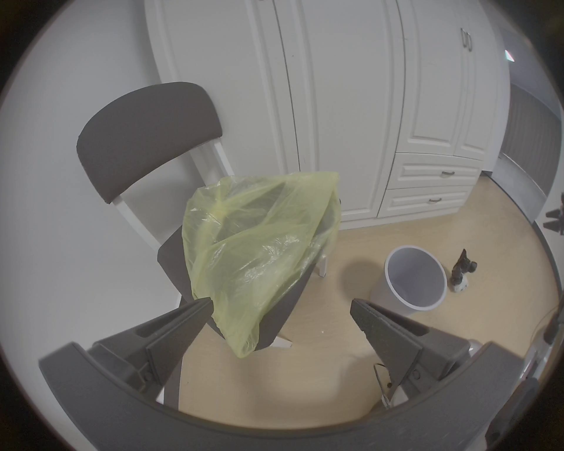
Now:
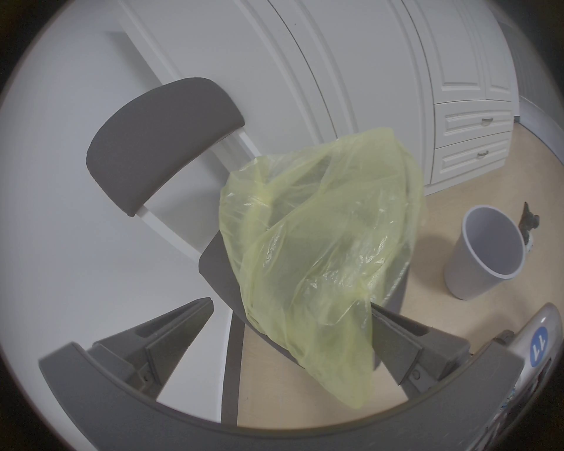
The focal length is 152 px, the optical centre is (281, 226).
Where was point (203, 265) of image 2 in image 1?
[161, 255]
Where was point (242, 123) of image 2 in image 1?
[220, 134]
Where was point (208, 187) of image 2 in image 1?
[180, 181]
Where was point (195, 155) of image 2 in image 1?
[172, 158]
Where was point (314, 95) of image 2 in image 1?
[288, 125]
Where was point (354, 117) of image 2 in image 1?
[318, 150]
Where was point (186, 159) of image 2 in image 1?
[163, 161]
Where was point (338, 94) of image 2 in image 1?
[309, 129]
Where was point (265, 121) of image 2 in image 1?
[241, 137]
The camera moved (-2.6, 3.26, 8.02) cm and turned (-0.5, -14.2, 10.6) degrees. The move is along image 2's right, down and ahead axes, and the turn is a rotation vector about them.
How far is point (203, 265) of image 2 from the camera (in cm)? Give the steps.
Same point in image 1: (161, 255)
Lens distortion: too large to triangulate
Estimated depth ≈ 32.0 cm
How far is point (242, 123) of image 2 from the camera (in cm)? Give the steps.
Same point in image 1: (220, 134)
Lens distortion: too large to triangulate
Estimated depth ≈ 38.5 cm
